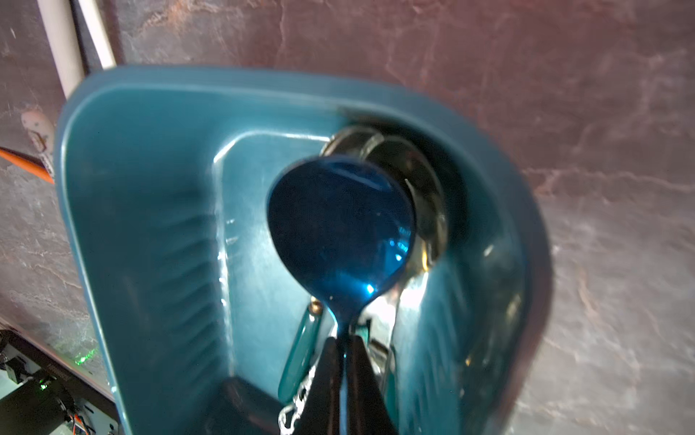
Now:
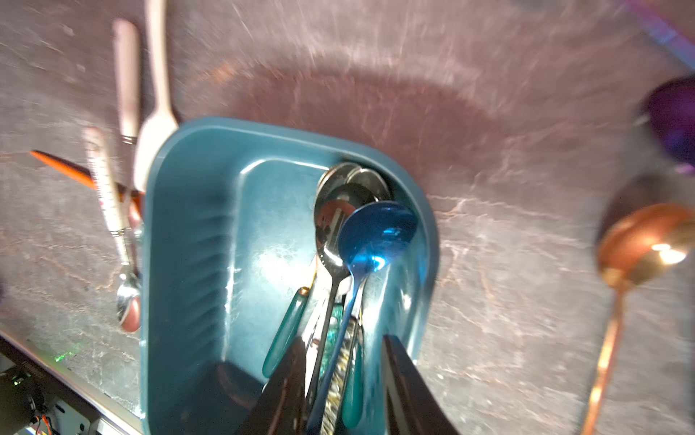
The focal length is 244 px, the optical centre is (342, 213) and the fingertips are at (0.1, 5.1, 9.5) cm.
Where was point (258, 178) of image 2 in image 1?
[239, 162]
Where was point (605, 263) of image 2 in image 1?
out of view
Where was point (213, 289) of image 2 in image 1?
[206, 304]
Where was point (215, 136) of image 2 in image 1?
[134, 104]
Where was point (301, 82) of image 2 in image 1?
[287, 5]
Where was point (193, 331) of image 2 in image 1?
[188, 354]
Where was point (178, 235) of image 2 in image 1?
[139, 250]
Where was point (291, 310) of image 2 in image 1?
[303, 329]
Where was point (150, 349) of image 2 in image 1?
[123, 395]
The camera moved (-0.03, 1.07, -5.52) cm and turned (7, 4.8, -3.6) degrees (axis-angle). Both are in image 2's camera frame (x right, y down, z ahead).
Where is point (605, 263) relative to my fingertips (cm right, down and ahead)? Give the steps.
In image 1: out of view, so can't triangulate
Depth ≈ 14.6 cm
Right of the camera ≈ 15.8 cm
Down from the camera ≈ 2.8 cm
Offset = (right, down, depth) - fingertips = (15.8, 2.8, 14.6) - (0.1, 5.1, 9.5) = (15.7, -2.3, 5.1) cm
Between the fingers? no
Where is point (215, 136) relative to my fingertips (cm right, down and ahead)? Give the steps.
In image 1: (134, 104)
Lens distortion: small
Without the rotation = (134, 104) rotated by (-7, -4.8, 3.6) degrees = (115, 118)
Shift in x = 115 - 215 = -100 px
Pixels from centre = 115 - 342 = -227 px
Depth = (focal length × move right - pixels from centre × move ahead) / shift = (244 × (-0.03) - (-227) × (-5.52)) / (-100) = (-7.32 - 1253.04) / (-100) = -1260.36 / (-100) = 12.6 cm
Right of the camera ≈ -6.6 cm
Down from the camera ≈ -3.7 cm
Offset = (right, down, depth) - fingertips = (-6.6, -3.7, 12.6) - (0.1, 5.1, 9.5) = (-6.7, -8.8, 3.1) cm
Between the fingers? no
